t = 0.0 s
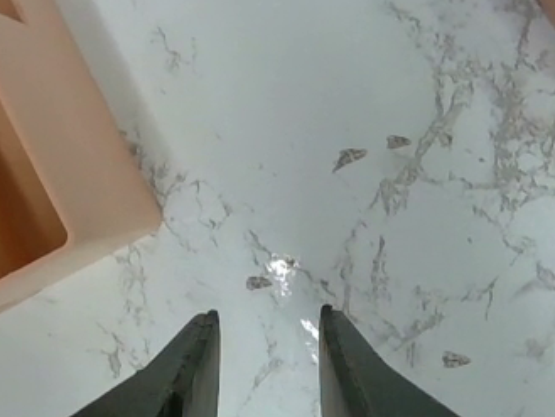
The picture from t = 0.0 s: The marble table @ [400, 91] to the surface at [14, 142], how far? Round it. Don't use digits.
Sixteen centimetres.

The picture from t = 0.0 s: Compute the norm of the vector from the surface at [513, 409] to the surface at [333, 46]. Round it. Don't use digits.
Sixteen centimetres.

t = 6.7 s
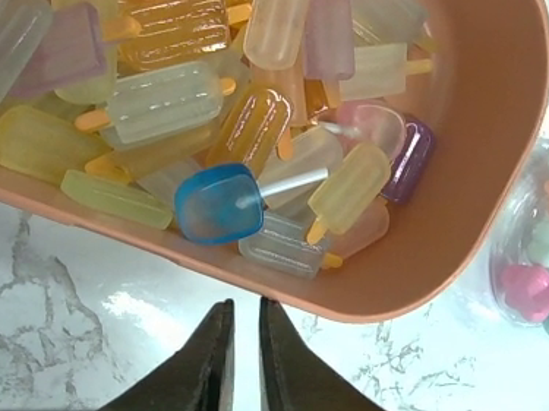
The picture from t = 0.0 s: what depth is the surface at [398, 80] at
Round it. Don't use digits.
Twenty-six centimetres.

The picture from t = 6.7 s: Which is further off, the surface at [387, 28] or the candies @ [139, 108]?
The surface at [387, 28].

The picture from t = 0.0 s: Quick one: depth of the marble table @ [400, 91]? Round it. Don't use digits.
Twenty-six centimetres.

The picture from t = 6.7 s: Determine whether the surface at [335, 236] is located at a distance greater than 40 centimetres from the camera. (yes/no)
No.

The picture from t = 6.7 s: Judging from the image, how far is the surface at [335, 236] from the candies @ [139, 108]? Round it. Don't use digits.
Seven centimetres.

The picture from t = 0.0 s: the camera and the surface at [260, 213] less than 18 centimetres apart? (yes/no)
No.

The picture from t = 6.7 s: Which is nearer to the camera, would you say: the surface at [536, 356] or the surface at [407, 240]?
The surface at [407, 240].

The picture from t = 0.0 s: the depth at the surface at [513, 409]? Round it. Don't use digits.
Twenty-six centimetres.

